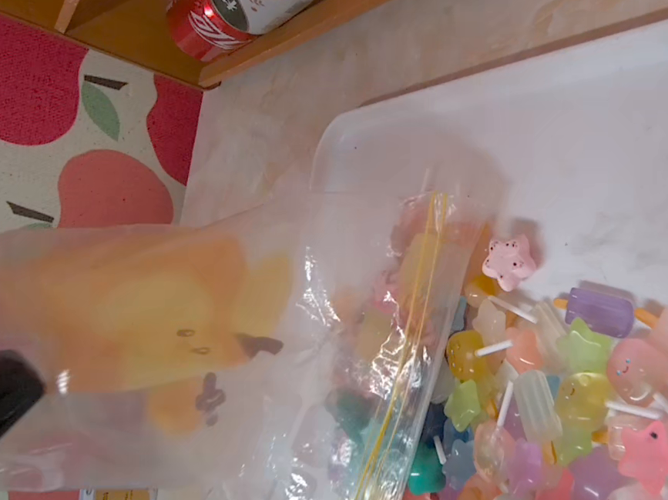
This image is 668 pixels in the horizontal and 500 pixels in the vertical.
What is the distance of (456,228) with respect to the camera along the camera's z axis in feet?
0.826

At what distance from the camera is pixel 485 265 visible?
0.771 feet

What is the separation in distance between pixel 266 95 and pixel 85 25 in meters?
0.202

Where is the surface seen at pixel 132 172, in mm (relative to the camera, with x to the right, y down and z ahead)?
(-250, -90, 746)

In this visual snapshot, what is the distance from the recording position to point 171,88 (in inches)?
29.85

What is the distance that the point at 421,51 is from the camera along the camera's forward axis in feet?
1.070

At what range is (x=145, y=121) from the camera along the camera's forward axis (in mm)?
748

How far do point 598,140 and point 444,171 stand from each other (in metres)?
0.091

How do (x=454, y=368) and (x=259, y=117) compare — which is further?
(x=259, y=117)

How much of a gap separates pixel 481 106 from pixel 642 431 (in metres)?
0.168

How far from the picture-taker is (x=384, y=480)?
0.755 feet

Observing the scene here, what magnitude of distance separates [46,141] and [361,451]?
1.994 ft

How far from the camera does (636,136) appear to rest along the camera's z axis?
0.184 metres

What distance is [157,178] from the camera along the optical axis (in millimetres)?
760

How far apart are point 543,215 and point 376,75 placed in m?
0.191

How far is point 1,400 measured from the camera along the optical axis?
0.161 meters

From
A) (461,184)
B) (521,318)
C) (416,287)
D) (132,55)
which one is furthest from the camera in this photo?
(132,55)

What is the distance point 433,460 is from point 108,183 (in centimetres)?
62.5

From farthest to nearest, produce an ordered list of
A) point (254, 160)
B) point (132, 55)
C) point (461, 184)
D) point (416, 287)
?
point (132, 55)
point (254, 160)
point (461, 184)
point (416, 287)

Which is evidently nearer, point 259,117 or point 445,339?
point 445,339

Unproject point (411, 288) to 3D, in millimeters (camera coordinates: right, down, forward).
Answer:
(39, 17, 242)

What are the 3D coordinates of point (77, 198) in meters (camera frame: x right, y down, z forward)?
(-0.304, -0.055, 0.721)

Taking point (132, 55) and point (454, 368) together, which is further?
point (132, 55)
